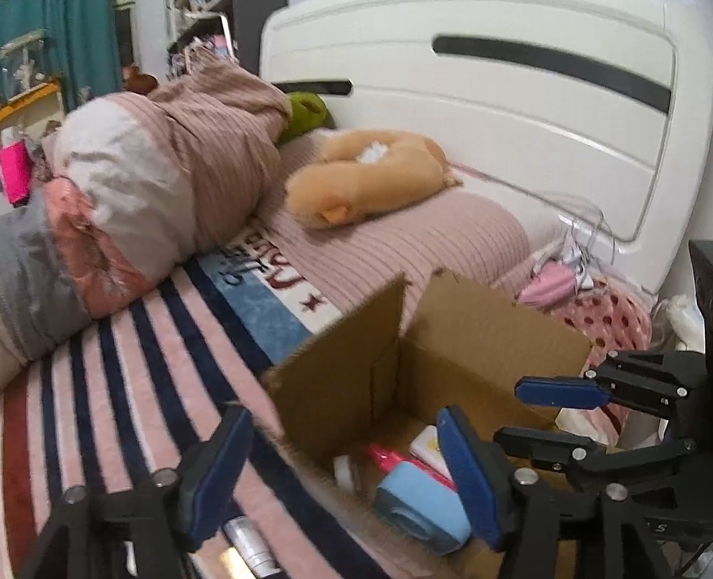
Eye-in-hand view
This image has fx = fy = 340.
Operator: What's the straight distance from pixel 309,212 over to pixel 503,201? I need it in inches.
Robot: Around 13 in, point to point.
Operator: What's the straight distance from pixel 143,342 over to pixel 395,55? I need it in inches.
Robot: Around 34 in, point to point.
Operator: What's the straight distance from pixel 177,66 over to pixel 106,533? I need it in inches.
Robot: Around 100 in, point to point.
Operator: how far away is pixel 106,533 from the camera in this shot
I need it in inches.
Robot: 2 in, roughly.
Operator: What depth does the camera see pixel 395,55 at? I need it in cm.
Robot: Roughly 72 cm.
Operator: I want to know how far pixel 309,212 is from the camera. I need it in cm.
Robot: Maybe 49 cm.
